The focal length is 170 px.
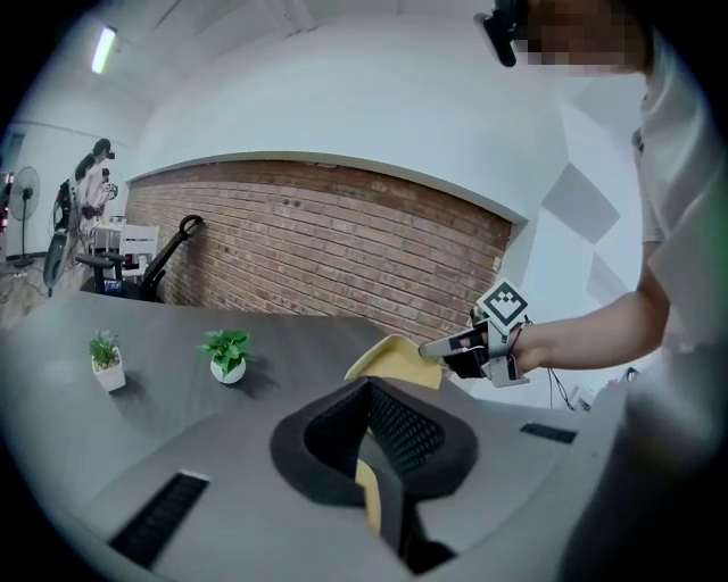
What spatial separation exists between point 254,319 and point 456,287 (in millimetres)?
835

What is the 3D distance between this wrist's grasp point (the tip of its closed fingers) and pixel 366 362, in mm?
167

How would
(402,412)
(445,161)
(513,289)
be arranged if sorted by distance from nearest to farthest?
(402,412) < (513,289) < (445,161)

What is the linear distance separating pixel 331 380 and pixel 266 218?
93.8cm

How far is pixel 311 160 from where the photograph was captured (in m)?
0.72

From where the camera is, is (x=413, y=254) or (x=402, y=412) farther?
(x=413, y=254)

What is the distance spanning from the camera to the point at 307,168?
78.2 centimetres

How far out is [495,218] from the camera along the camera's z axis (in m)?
0.67

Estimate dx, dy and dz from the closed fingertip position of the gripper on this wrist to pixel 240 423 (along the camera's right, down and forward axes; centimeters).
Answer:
(-19.4, 14.4, 7.7)

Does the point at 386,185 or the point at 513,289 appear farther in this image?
the point at 386,185

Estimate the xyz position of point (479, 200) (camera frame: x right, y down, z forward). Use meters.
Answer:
(0.488, -0.393, 0.595)

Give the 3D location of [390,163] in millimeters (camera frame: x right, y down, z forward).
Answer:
(108, -529, 595)

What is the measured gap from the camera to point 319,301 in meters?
0.88

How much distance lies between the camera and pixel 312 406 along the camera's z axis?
0.214ft

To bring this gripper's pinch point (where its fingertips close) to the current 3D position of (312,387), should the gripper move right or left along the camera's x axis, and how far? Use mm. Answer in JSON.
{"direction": "left", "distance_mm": 115}

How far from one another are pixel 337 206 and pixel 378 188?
218 mm

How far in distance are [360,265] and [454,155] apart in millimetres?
644

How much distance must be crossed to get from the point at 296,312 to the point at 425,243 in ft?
2.48

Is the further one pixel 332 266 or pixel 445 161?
pixel 332 266

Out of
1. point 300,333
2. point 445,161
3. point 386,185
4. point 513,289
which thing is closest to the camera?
point 513,289

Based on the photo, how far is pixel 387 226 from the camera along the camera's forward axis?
2.516ft

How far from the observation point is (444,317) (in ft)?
2.57

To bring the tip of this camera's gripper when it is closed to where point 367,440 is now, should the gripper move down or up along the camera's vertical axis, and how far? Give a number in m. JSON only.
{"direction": "down", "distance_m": 0.195}

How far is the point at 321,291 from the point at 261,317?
387 mm

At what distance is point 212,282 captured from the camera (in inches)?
39.51

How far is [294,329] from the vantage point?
1.692 ft

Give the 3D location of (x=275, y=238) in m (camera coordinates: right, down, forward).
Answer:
(-0.491, -0.306, 0.868)
